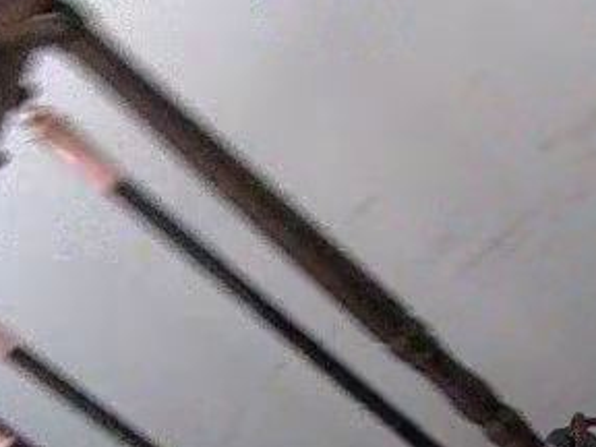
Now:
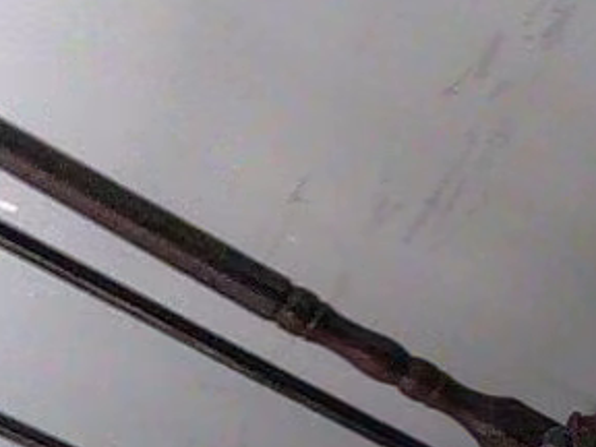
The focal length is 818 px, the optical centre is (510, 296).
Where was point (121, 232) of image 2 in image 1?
[265, 233]
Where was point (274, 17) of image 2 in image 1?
[393, 41]
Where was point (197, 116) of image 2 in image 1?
[287, 116]
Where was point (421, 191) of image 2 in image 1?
[486, 232]
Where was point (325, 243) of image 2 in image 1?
[376, 260]
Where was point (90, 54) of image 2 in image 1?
[198, 35]
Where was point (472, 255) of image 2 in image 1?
[518, 302]
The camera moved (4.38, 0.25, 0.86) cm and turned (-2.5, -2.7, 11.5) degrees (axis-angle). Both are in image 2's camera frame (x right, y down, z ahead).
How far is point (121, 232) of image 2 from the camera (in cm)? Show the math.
In image 1: (265, 233)
Lens distortion: small
Without the rotation = (265, 233) rotated by (2.5, 2.7, -11.5) degrees = (294, 244)
Shift in x = 294 - 121 = 173 px
Pixels from centre = 294 - 510 = -216 px
Depth = (focal length * move right - pixels from centre * move ahead) / shift = (818 * 4.38 - (-216) * 0.86) / 173 = (3582.84 - (-185.76)) / 173 = 3768.6 / 173 = 21.8 cm
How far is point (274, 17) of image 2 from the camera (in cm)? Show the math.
In image 1: (393, 41)
Lens distortion: small
Without the rotation = (393, 41) rotated by (2.5, 2.7, -11.5) degrees = (378, 28)
Shift in x = 378 - 274 = 104 px
Pixels from centre = 378 - 510 = -132 px
Depth = (focal length * move right - pixels from centre * move ahead) / shift = (818 * 4.38 - (-132) * 0.86) / 104 = (3582.84 - (-113.52)) / 104 = 3696.36 / 104 = 35.5 cm
